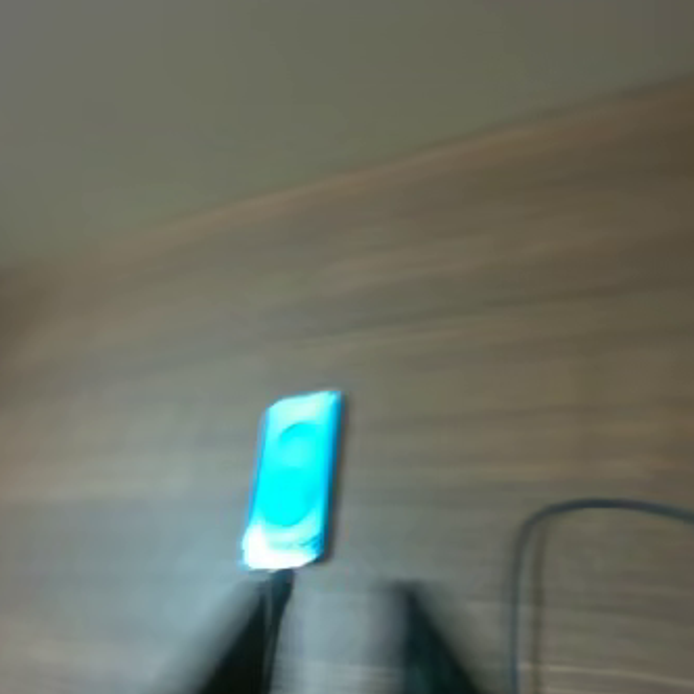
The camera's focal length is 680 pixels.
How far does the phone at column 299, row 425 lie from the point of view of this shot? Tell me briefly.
Looking through the camera, the phone at column 299, row 425 is about 56.2 cm away.

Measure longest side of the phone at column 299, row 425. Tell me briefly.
At full length, the phone at column 299, row 425 measures close to 14.5 cm.

